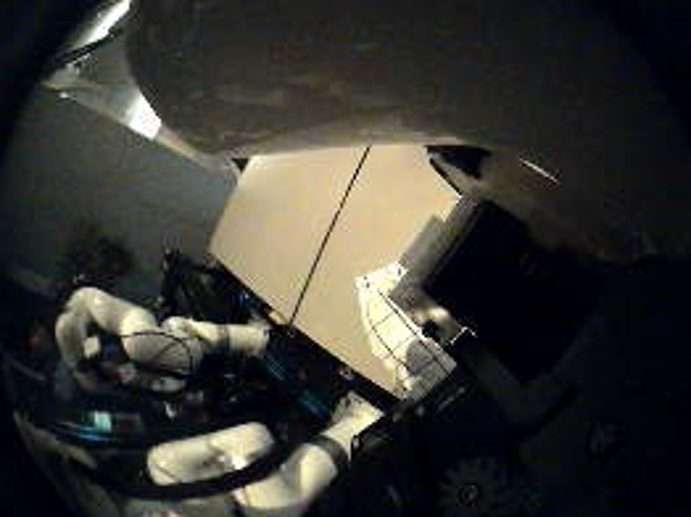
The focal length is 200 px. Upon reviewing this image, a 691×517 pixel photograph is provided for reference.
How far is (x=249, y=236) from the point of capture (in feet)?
2.641

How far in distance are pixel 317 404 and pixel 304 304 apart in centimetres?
29.8

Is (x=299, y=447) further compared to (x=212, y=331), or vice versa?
(x=212, y=331)

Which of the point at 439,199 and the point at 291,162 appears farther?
the point at 291,162

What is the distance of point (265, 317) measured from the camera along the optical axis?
674mm

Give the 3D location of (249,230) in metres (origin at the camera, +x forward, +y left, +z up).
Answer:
(0.818, 0.418, 0.124)

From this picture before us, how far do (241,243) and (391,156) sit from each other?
2.281 feet

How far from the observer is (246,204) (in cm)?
91.5

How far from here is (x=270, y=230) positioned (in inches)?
28.63

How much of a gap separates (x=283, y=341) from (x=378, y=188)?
1.815ft

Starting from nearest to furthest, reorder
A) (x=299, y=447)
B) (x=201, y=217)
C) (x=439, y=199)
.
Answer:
(x=299, y=447)
(x=439, y=199)
(x=201, y=217)

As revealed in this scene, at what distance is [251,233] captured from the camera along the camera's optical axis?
0.797 meters

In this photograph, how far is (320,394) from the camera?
1.615 feet

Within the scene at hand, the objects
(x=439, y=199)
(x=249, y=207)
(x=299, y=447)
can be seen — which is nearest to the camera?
(x=299, y=447)

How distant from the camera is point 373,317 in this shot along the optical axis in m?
0.379

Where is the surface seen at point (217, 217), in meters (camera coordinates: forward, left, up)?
(1.889, 1.354, 0.447)

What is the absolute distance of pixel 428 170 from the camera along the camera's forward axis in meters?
0.463

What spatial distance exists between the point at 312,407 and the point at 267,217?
27.36 inches

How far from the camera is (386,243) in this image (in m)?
0.464

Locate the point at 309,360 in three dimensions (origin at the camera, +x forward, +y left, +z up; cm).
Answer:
(54.4, 10.7, -30.0)

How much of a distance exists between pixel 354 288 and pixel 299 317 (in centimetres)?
18.6

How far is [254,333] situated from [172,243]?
1.827 meters

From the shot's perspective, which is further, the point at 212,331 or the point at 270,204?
the point at 270,204
